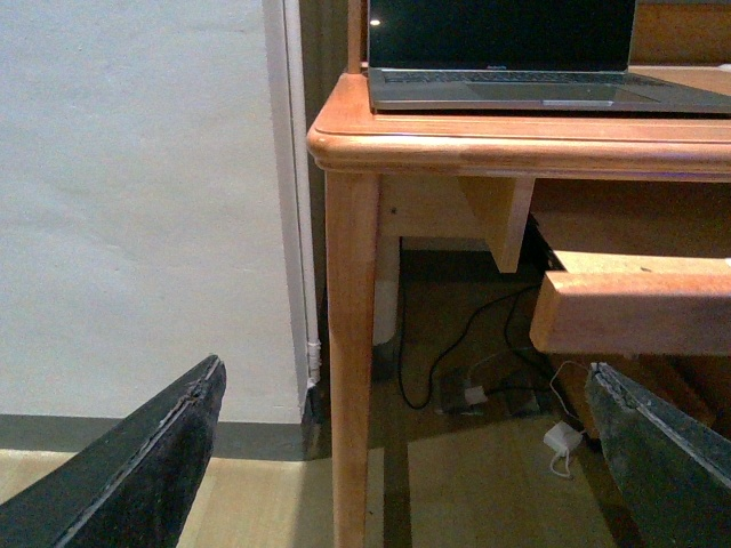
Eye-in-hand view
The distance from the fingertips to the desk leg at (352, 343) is 30.7cm.
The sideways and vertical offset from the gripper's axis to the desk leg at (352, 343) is 2.0cm to the left and 18.2cm down.
